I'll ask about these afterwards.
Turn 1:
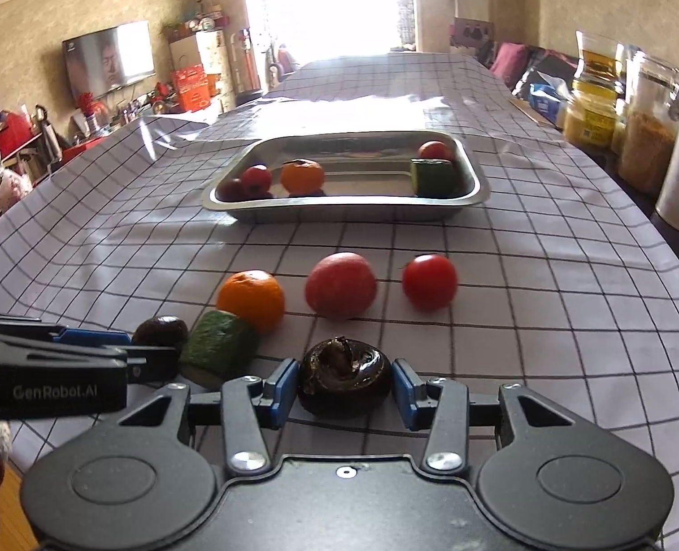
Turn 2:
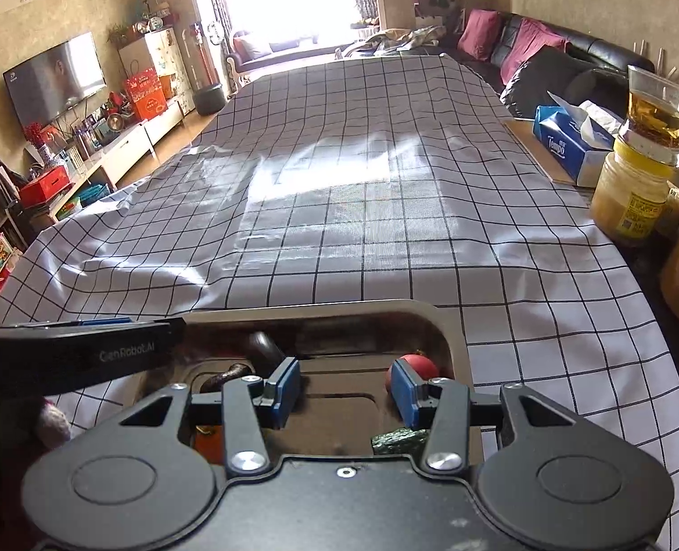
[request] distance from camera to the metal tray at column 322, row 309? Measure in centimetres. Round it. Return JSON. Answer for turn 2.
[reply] {"estimate_cm": 24}
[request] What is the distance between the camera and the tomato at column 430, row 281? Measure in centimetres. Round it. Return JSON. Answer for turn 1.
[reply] {"estimate_cm": 18}
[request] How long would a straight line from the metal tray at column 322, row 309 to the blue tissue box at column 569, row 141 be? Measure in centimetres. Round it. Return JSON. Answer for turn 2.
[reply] {"estimate_cm": 39}
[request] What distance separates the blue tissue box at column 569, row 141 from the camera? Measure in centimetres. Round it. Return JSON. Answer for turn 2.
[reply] {"estimate_cm": 34}
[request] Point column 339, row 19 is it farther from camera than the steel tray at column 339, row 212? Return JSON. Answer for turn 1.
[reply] {"estimate": true}
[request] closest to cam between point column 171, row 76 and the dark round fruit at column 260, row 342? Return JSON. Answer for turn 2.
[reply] {"estimate": "dark round fruit at column 260, row 342"}
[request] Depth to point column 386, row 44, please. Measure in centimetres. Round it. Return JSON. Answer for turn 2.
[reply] {"estimate_cm": 280}
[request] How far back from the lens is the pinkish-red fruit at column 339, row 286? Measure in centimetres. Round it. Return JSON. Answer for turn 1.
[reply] {"estimate_cm": 18}
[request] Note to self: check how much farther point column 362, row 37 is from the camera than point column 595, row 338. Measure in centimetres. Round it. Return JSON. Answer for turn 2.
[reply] {"estimate_cm": 293}
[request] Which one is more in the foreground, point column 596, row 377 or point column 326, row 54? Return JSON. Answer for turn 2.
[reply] {"estimate": "point column 596, row 377"}
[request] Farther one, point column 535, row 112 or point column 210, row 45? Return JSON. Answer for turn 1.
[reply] {"estimate": "point column 210, row 45"}
